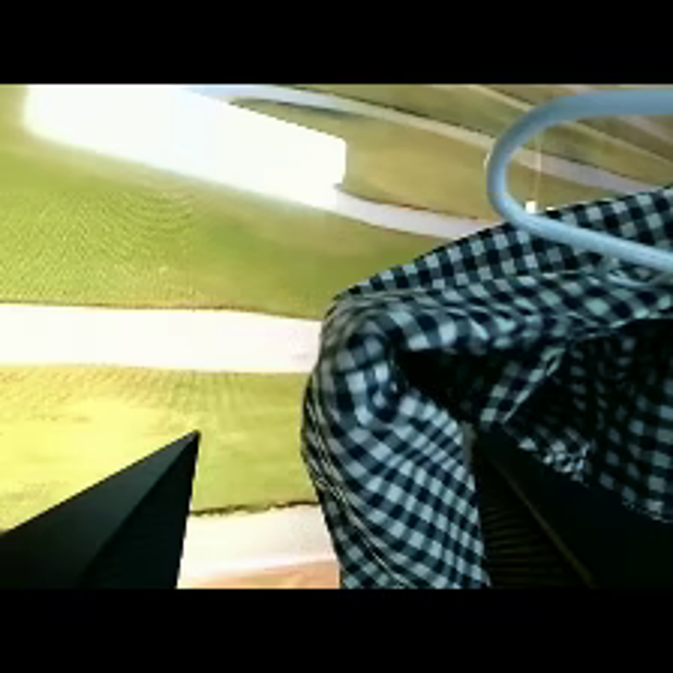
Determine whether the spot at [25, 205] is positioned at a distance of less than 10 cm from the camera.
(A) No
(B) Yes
(A)

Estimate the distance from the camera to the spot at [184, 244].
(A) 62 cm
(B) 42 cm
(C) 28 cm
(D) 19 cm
(C)

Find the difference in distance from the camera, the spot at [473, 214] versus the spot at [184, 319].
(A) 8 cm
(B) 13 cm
(A)

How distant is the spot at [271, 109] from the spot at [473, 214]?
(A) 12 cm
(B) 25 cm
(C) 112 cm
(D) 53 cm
(A)

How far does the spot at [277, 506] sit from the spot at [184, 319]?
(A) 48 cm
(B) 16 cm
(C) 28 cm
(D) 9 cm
(D)

